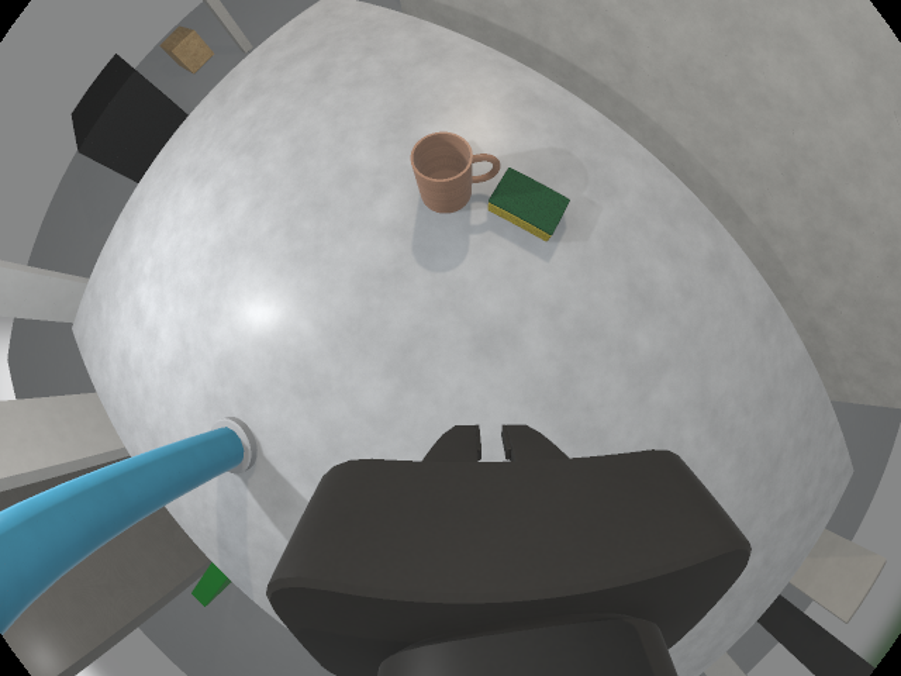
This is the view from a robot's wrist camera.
**Question:** What's the fingertip-to-target distance if the target is the spot at pixel (382,404)?
(A) 331 millimeters
(B) 185 millimeters
**Answer:** (A) 331 millimeters

**Question:** Does the spot at pixel (359,355) appear on the right-hand side relative to the gripper?
(A) No
(B) Yes
**Answer:** (A) No

**Question:** The sponge on the left side of the tool?
(A) Yes
(B) No
**Answer:** (B) No

**Question:** Going 160 millimeters along the direction the fingers point: short of the mug still?
(A) Yes
(B) No
**Answer:** (A) Yes

**Question:** Is the separation between the spot at pixel (304,410) and the tool tip below 870 millimeters?
(A) No
(B) Yes
**Answer:** (B) Yes

**Question:** How do I reposition the tool tip sideways and up or down so it's aimed at the mug?
(A) 31 millimeters left, 177 millimeters up
(B) 31 millimeters right, 177 millimeters up
(C) 31 millimeters right, 177 millimeters down
(D) 31 millimeters left, 177 millimeters down
**Answer:** (A) 31 millimeters left, 177 millimeters up

**Question:** Would moving the gripper 200 millimeters in its pointing direction leave it still before the sponge?
(A) Yes
(B) No
**Answer:** (A) Yes

